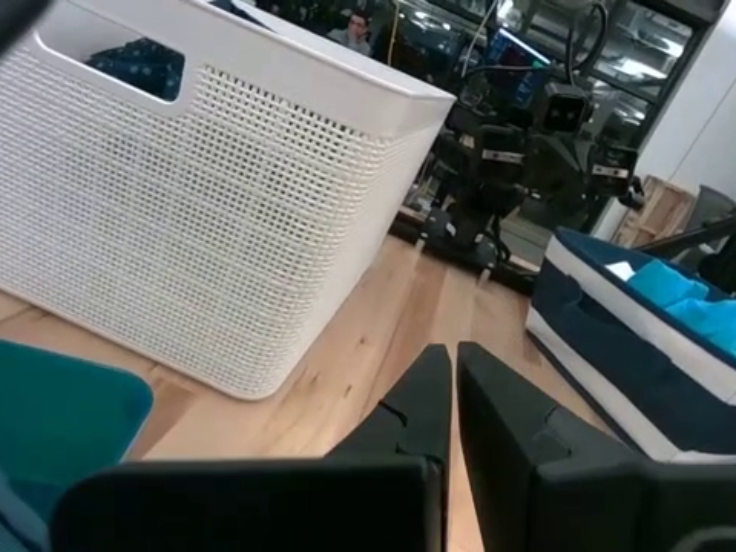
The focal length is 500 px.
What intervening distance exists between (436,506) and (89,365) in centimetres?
21.9

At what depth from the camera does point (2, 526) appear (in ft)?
0.66

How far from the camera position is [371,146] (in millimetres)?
245

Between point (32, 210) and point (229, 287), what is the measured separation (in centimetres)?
12.6

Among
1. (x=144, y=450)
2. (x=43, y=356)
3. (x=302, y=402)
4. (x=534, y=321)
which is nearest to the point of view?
(x=43, y=356)

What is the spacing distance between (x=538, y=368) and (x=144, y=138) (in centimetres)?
43.9

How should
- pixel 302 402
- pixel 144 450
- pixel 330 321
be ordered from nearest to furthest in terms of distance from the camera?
pixel 144 450, pixel 302 402, pixel 330 321

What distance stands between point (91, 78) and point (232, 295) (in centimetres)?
13.1

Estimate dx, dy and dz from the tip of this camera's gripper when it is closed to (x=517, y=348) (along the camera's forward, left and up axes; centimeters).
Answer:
(45.0, -15.2, -6.4)

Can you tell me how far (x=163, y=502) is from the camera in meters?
0.04

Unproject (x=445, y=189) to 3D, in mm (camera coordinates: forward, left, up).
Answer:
(760, -121, 133)

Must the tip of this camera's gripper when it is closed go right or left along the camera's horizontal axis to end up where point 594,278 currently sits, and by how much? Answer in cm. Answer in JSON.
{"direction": "right", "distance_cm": 21.6}

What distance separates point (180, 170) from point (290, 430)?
171 millimetres

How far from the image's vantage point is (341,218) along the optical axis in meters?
0.27

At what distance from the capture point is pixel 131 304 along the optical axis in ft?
1.05

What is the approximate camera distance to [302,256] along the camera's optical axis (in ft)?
0.92

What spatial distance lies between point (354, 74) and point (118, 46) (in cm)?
31.4

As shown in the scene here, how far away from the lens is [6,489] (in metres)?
0.22

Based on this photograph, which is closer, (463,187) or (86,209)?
(86,209)

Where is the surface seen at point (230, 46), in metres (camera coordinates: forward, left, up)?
(0.237, 0.063, 0.106)

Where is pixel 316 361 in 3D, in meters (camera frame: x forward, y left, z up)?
(0.403, 0.040, -0.068)

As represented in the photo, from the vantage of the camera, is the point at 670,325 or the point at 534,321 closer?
the point at 670,325

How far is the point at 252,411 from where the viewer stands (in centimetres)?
32.8

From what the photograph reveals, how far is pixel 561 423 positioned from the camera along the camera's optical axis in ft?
0.22

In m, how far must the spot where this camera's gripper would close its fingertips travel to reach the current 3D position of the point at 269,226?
0.19

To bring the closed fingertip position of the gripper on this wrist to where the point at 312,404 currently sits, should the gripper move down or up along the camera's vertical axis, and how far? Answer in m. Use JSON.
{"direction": "down", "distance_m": 0.070}
